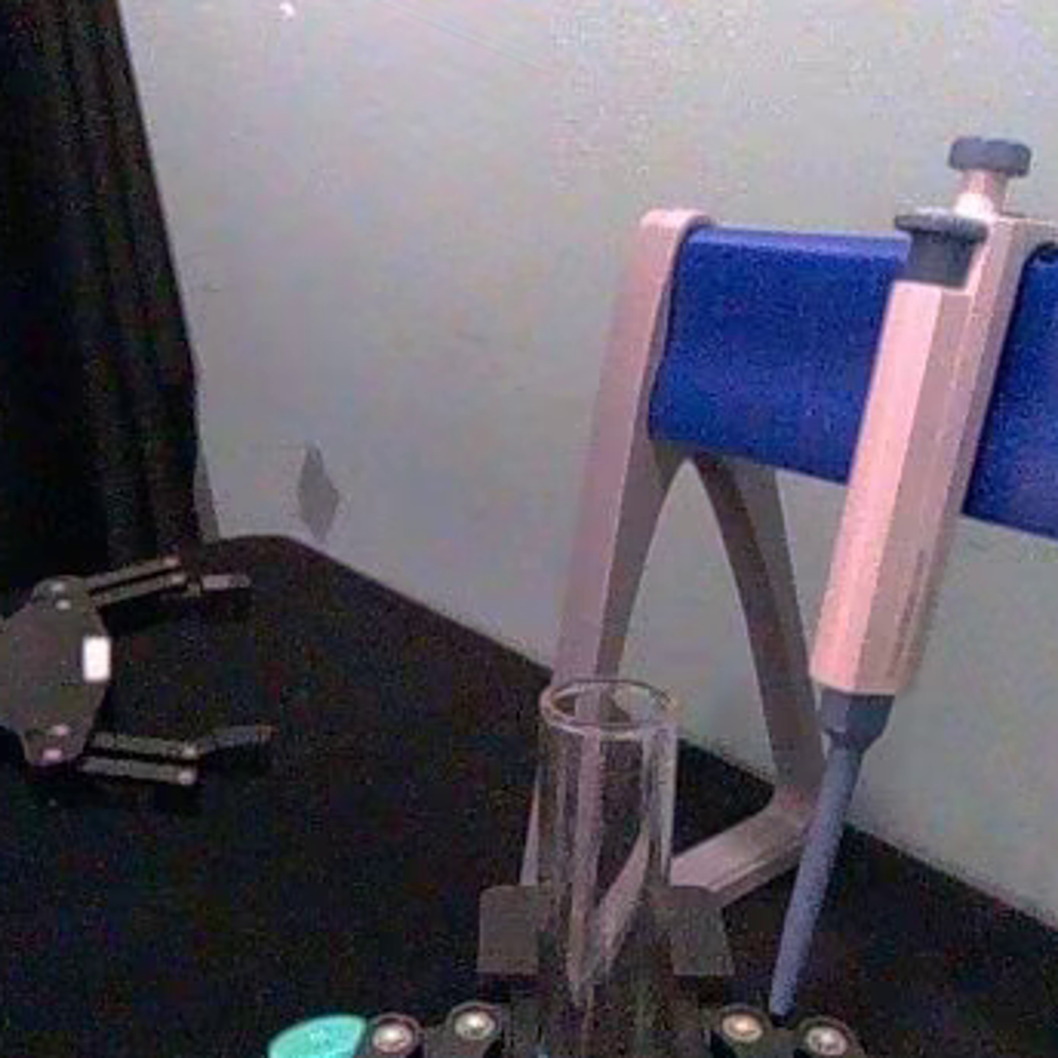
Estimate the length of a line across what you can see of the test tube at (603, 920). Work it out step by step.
Real size ≈ 1.4 cm
Edges: (546, 920), (663, 922)
Size in the image = √((663 − 546)² + (922 − 920)²) = 117 px
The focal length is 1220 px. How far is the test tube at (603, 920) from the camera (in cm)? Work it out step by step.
Distance from the camera = focal length × real size / size in the image = 1220 × 1.4 / 117 = 14.6 cm
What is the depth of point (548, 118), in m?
0.585
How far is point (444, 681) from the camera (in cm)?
69.5
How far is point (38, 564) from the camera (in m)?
1.028
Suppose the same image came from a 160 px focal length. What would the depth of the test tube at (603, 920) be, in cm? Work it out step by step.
Distance from the camera = focal length × real size / size in the image = 160 × 1.4 / 117 = 1.9 cm
